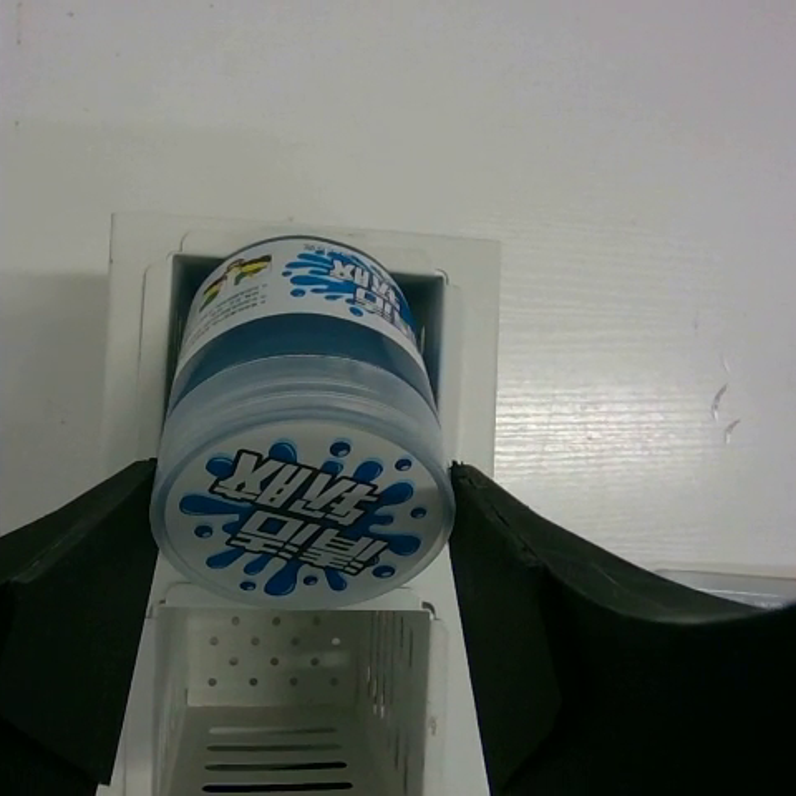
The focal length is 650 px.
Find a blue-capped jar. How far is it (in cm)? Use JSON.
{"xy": [302, 493], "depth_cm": 12.5}
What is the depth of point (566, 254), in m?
0.316
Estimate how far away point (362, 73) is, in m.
0.307
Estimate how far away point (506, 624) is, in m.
0.098
